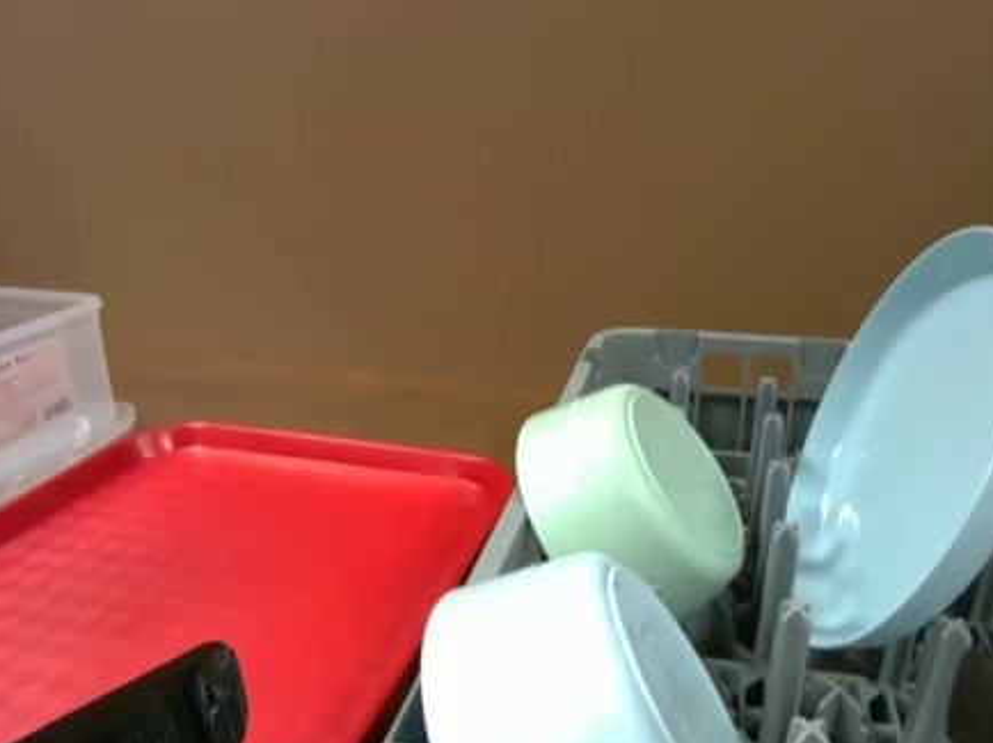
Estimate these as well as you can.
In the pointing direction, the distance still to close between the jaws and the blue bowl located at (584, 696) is 61 millimetres.
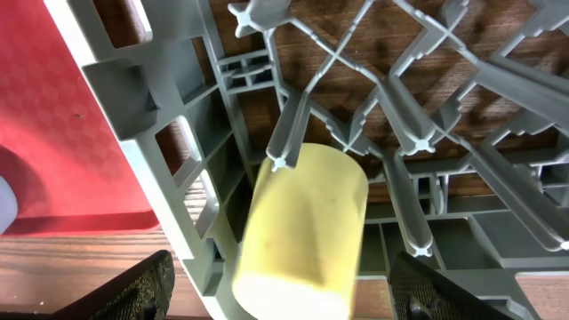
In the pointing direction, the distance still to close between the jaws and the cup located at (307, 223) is 47 millimetres.
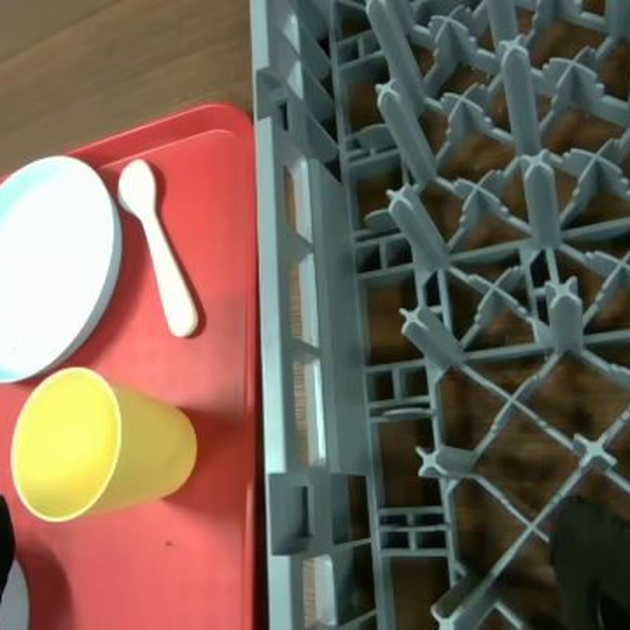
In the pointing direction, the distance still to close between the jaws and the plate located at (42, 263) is 358 millimetres.
